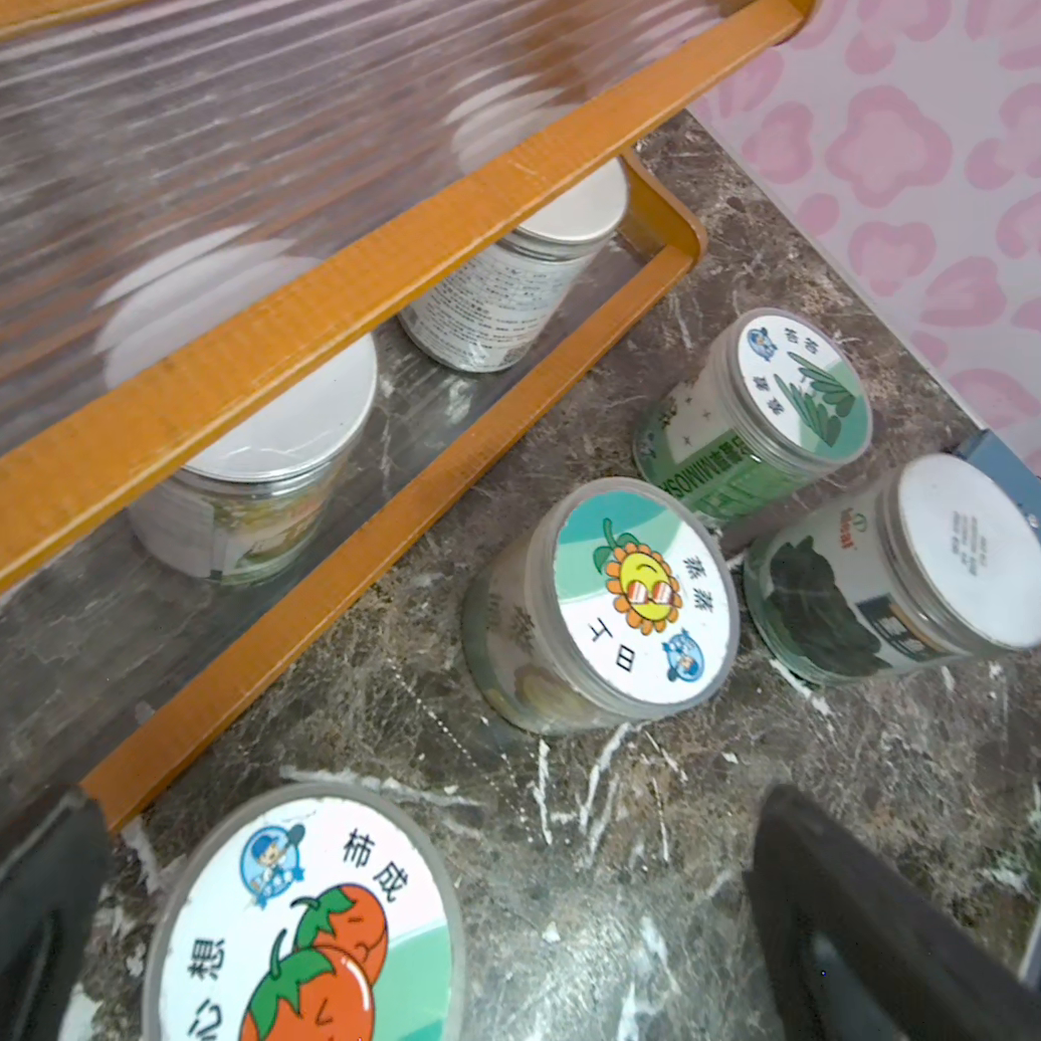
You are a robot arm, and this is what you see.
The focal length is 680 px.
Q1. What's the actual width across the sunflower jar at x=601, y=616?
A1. 11.2 centimetres

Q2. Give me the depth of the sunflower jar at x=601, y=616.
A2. 24.2 centimetres

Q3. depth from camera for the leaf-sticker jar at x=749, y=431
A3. 32.0 centimetres

